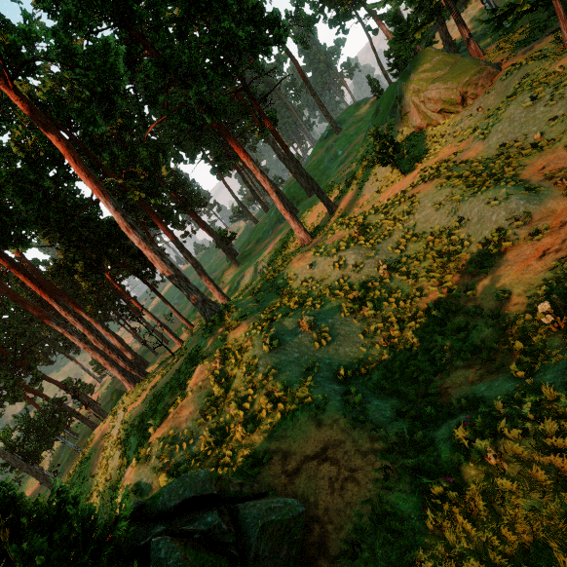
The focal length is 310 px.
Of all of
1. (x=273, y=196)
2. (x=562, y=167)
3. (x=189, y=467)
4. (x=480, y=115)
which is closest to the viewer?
(x=189, y=467)

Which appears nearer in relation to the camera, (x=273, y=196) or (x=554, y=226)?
(x=554, y=226)

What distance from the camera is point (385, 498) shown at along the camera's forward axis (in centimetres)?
635

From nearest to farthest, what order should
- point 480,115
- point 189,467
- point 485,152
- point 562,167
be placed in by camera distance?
point 189,467 → point 562,167 → point 485,152 → point 480,115

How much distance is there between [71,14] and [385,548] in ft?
71.5

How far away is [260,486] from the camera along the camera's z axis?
695 cm

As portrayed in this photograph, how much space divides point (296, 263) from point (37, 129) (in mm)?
20564

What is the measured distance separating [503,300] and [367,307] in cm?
451

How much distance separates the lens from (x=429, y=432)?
7.04m

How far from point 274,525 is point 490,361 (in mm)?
6518

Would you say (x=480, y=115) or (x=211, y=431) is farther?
(x=480, y=115)

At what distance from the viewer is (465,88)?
58.1 ft

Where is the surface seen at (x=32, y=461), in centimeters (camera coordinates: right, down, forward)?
(-3204, 2269, 3945)

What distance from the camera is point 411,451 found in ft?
21.8

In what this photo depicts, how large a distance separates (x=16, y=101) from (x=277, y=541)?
17872mm

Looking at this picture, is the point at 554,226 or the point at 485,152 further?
the point at 485,152

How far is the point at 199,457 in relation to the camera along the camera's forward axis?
9.63 m

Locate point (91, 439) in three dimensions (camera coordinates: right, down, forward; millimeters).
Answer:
(-18719, 15195, 30132)

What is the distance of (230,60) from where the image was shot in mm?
22646

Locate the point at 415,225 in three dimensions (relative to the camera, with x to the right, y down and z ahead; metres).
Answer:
(6.02, -2.65, 14.33)

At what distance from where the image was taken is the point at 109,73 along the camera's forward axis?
1404 cm

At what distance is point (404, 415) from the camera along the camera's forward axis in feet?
26.6

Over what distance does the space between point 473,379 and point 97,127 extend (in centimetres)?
1826
